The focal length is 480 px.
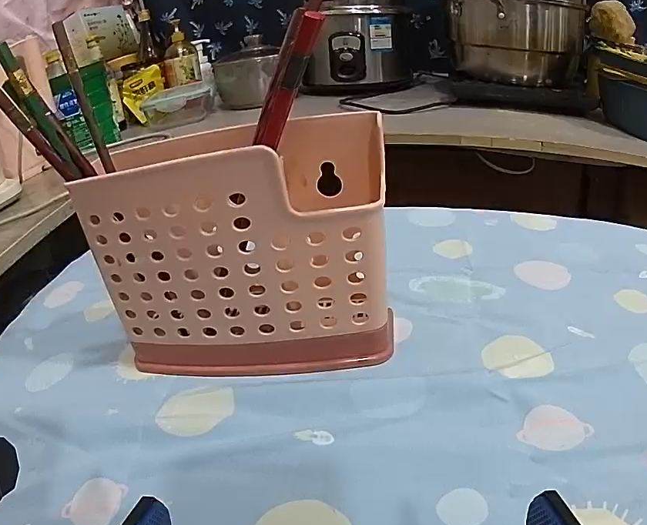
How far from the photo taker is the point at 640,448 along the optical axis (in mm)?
205

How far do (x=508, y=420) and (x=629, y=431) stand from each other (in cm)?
7.4

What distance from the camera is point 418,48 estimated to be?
3.815ft

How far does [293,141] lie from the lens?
0.957 feet

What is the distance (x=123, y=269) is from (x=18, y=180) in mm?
480

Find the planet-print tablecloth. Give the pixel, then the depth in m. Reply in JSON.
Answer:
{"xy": [425, 411], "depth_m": 0.254}

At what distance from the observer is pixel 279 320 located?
0.286 metres

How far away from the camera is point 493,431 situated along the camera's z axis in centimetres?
23.4

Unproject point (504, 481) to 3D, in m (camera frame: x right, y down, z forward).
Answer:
(0.090, 0.105, 0.205)

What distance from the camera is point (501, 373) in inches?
10.67

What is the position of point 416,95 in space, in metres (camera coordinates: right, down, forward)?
(0.181, -0.349, 0.929)

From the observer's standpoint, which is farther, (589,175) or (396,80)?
(396,80)

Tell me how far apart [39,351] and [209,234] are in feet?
0.759

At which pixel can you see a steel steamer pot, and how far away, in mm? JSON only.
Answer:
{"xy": [511, 2], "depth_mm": 700}

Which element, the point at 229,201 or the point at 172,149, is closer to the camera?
the point at 229,201

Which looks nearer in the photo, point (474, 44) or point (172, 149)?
point (172, 149)

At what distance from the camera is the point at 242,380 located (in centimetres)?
29.4

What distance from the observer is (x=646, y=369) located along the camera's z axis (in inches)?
10.10

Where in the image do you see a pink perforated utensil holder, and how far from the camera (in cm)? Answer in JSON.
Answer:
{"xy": [233, 272], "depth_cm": 27.1}

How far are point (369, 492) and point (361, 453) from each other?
0.025m
